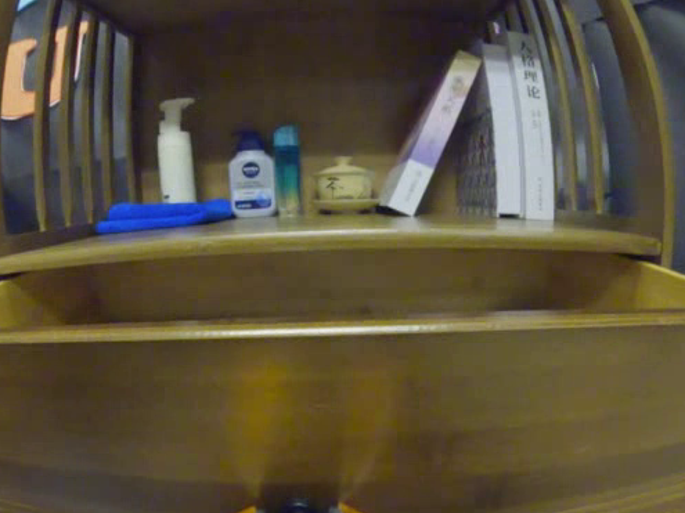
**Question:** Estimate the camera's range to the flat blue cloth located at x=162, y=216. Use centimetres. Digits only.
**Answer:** 48.3

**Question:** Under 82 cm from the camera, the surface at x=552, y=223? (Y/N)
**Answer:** Y

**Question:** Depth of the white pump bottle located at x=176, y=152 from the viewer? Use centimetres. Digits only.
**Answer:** 54.0

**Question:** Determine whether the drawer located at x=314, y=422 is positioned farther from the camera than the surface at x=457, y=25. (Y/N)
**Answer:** N

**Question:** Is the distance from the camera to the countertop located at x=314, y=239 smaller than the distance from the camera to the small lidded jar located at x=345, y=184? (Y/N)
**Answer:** Y

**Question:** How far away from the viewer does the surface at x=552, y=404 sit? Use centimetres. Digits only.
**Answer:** 12.9

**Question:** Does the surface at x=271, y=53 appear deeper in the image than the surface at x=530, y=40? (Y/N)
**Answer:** Y

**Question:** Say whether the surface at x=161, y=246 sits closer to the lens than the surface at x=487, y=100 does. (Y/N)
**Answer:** Y

